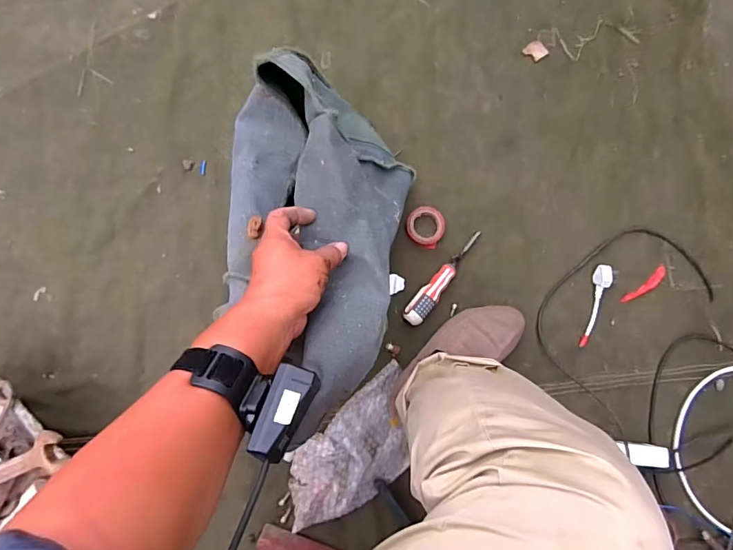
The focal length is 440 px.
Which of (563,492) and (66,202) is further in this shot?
(66,202)

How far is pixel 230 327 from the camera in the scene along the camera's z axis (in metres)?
0.348

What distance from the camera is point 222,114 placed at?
2.385ft

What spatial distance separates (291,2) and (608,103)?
0.584 metres

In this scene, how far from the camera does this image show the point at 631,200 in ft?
2.444

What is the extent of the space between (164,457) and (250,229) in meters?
0.263

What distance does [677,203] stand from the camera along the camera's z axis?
0.750 meters

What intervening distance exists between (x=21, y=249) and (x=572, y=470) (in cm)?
80.2

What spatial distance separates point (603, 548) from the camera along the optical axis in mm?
216

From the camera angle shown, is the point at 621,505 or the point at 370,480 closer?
the point at 621,505

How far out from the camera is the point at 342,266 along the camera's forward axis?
0.474 m

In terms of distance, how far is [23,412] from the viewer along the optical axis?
22.59 inches

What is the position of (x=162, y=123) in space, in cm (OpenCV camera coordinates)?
(-32.0, -24.1, 71.1)

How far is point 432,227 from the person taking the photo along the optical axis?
2.368 ft

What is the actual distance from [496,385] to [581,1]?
2.550ft

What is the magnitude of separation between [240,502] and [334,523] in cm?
15.4

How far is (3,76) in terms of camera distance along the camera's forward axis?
2.336 ft

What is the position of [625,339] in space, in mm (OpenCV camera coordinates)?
(457, 113, 739)

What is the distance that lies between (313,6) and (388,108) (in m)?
0.208

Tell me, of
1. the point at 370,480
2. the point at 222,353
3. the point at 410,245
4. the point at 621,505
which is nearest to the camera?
the point at 621,505

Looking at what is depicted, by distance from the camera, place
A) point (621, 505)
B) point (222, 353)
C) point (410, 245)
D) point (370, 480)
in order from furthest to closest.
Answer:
1. point (410, 245)
2. point (370, 480)
3. point (222, 353)
4. point (621, 505)

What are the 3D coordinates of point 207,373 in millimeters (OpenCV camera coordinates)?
(-113, 71, 322)

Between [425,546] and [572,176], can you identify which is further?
[572,176]
